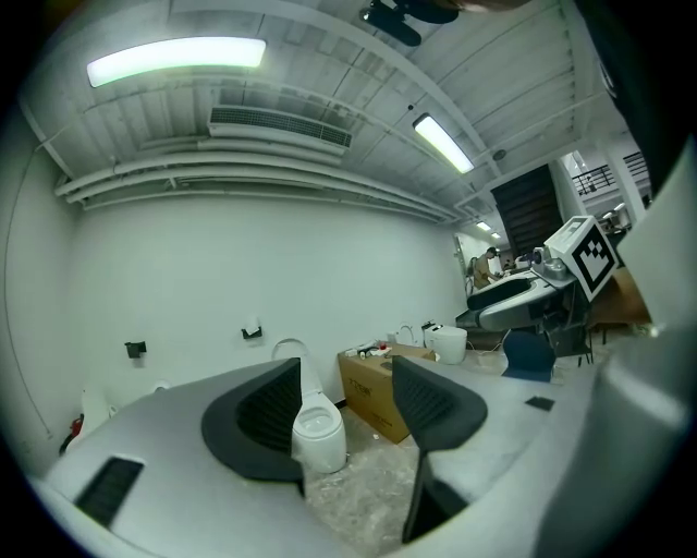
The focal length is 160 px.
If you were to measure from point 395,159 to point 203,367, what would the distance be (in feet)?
10.85

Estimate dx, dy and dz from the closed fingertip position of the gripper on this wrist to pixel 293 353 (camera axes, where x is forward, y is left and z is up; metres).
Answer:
(1.251, 0.490, -0.609)

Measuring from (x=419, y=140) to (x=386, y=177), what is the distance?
94.4cm

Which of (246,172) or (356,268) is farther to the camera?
(356,268)

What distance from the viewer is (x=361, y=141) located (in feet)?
5.33

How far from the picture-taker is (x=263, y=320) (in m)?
1.46

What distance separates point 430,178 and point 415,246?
1.27 meters

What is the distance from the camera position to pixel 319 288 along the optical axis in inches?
71.48

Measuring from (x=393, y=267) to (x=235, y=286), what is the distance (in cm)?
210.3

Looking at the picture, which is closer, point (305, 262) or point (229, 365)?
point (229, 365)

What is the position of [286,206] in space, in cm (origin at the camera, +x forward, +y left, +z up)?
(181.3, 72.4, 87.5)

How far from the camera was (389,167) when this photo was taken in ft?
7.05

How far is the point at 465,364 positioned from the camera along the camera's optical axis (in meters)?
1.94

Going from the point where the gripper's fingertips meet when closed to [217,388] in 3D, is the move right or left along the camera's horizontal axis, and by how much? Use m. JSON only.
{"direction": "left", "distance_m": 0.067}

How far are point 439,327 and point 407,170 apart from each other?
8.446 feet

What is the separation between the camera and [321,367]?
1648 mm

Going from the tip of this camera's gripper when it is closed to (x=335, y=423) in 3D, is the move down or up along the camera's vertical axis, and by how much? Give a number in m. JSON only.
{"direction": "down", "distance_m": 0.897}

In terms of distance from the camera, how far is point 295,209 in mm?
1859

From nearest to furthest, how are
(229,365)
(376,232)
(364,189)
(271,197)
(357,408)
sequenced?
(229,365)
(357,408)
(271,197)
(364,189)
(376,232)

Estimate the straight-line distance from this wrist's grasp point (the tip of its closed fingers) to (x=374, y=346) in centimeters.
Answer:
186.2

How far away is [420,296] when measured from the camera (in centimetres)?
271.7

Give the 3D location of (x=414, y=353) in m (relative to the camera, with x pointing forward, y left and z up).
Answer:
(1.369, -0.608, -0.676)

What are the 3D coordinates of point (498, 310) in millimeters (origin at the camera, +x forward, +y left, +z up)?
(145, -168, -34)

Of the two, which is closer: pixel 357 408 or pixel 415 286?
pixel 357 408

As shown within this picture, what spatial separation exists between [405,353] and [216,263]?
2004 millimetres

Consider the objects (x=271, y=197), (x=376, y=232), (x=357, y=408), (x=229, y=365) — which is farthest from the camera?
(x=376, y=232)

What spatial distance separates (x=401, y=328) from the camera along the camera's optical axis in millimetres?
2011
